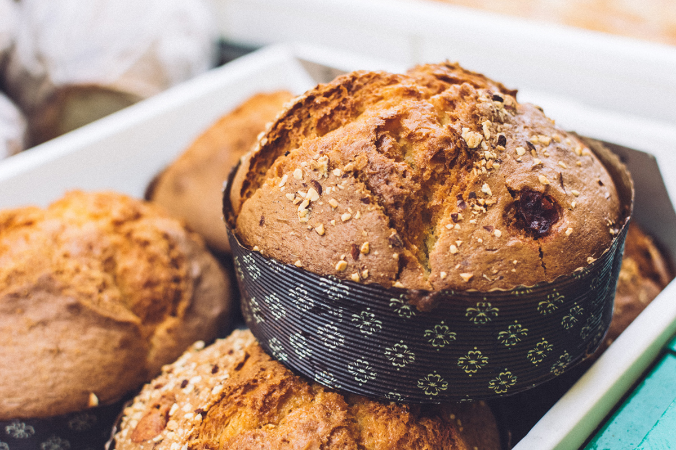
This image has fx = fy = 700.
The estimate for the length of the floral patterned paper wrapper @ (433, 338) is 158 mm.
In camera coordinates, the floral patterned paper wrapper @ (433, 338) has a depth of 295 mm.
